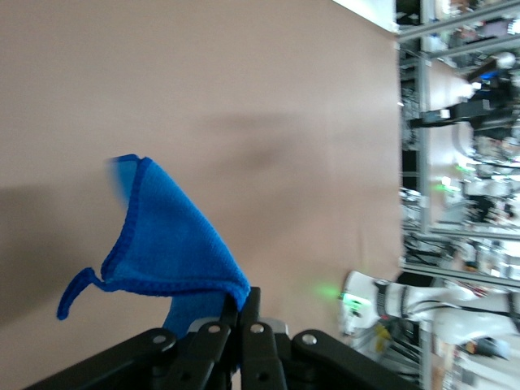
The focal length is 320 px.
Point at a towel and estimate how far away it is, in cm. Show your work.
Pixel: (168, 252)
Edges: (116, 243), (248, 291)
Size in pixels = √((248 − 116)² + (291 − 243)²) = 140 px
Real size ≈ 7.3 cm
Distance = focal length × real size ÷ size in pixels = 320 × 7.3 ÷ 140 = 16.7 cm
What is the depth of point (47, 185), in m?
0.409
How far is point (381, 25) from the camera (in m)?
1.349
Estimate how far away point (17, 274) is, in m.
0.387
